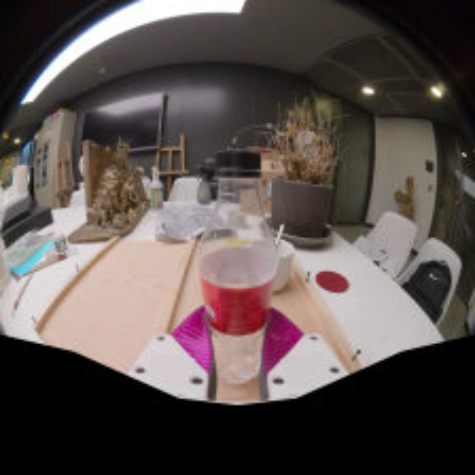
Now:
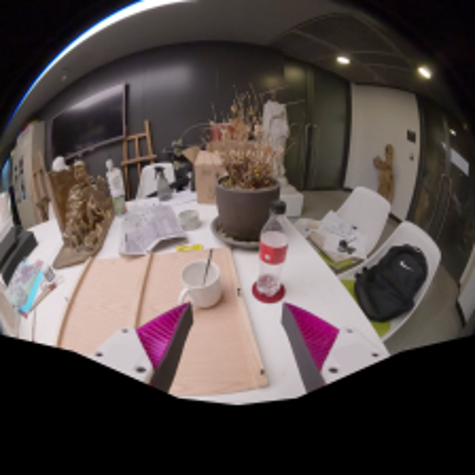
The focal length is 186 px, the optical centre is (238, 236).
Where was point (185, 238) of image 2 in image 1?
[234, 233]
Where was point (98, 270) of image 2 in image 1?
[126, 249]
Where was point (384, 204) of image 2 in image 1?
[412, 227]
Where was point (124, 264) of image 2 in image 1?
[160, 246]
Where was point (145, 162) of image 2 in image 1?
[176, 175]
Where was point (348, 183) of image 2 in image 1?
[370, 219]
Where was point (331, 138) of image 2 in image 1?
[356, 173]
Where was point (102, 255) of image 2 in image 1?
[133, 237]
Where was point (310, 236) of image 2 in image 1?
hidden
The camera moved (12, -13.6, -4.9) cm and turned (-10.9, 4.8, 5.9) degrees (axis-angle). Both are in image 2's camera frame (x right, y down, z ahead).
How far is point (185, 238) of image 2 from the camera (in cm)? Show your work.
In image 1: (234, 233)
Lens distortion: small
Without the rotation = (234, 233) rotated by (10.9, -4.8, -5.9) degrees = (216, 198)
Disparity in y = 198 - 238 = -40 px
Pixels from centre = 198 - 236 = -38 px
Depth = (focal length * move down - pixels from centre * move ahead) / disparity = (186 * (-13.6) - (-38) * (-4.9)) / (-40) = (-2529.6 - 186.2) / (-40) = -2715.8 / (-40) = 67.9 cm
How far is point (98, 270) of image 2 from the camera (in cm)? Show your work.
In image 1: (126, 249)
Lens distortion: too large to triangulate
Depth ~ 51.3 cm
